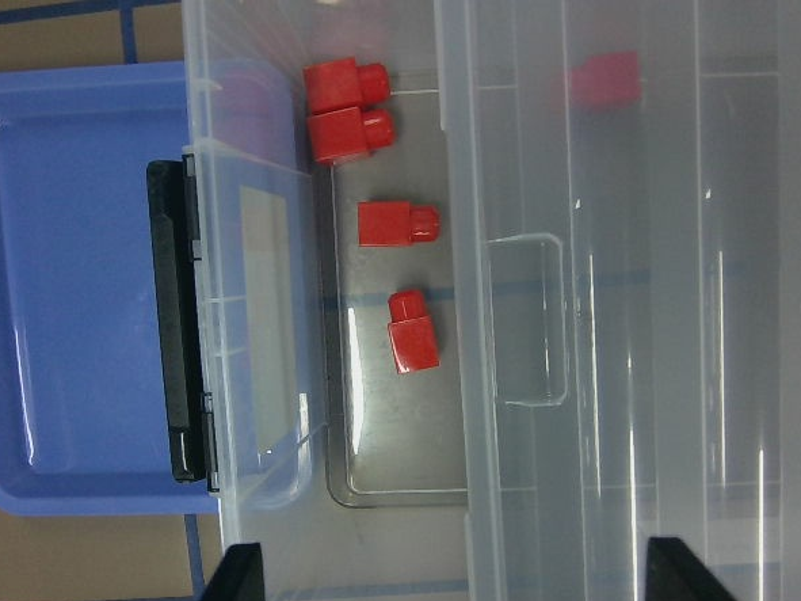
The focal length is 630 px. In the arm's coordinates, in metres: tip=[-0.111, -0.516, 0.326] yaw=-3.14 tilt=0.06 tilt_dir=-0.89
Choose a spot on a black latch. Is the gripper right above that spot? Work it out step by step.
Black latch: pixel (176, 318)
Where the gripper would land: (436, 373)
Offset right in the picture ≈ -0.139 m
Offset up in the picture ≈ 0.054 m
Picture right, in the arm's axes = (cos(yaw), sin(yaw)) = (cos(-3.14), sin(-3.14)) = (-1.000, -0.002)
Picture up, in the arm's axes = (-sin(yaw), cos(yaw)) = (0.002, -1.000)
Move = offset right × picture right + offset up × picture up = -0.139 × (-1.000, -0.002) + 0.054 × (0.002, -1.000) = (0.139, -0.054) m
Target = tip + move = (-0.111, -0.516) + (0.139, -0.054) = (0.028, -0.570) m
Length of the move = √(0.139² + (-0.054)²) = 0.149 m
Lined up (within 0.02 m)? 0.149 ≥ 0.02, so no
